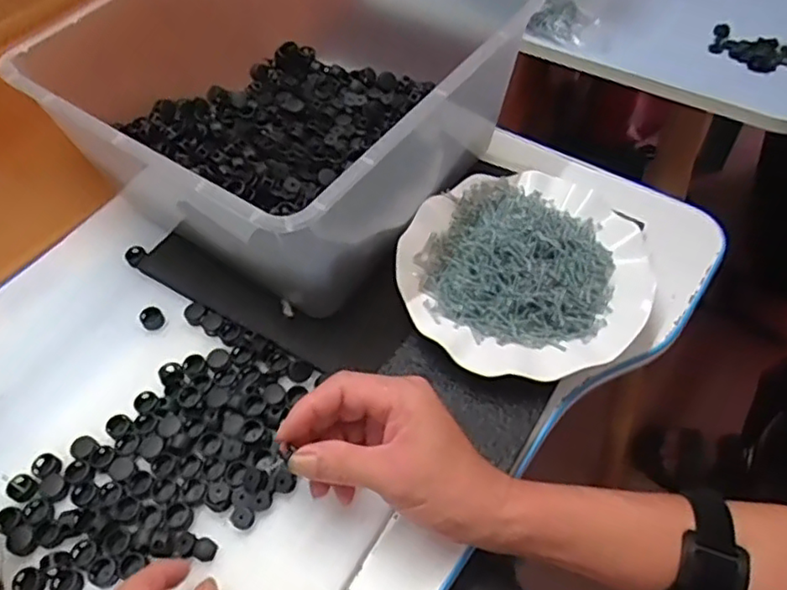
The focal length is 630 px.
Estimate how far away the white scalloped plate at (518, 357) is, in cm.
47.3
